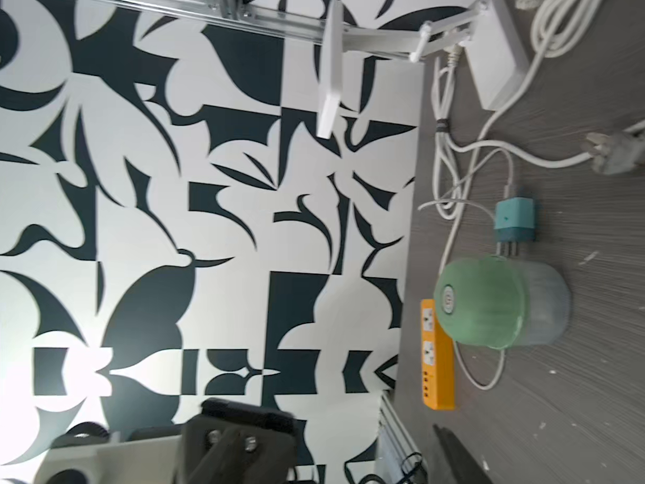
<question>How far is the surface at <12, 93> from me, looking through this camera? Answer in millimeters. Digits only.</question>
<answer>666</answer>
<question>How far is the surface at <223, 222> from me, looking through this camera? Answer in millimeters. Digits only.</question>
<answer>748</answer>
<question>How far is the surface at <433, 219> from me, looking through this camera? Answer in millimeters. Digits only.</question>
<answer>644</answer>
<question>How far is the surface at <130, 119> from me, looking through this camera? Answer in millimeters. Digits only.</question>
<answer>699</answer>
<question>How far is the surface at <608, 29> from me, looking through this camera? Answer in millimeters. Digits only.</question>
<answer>315</answer>
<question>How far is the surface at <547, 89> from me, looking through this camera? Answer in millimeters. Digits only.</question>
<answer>385</answer>
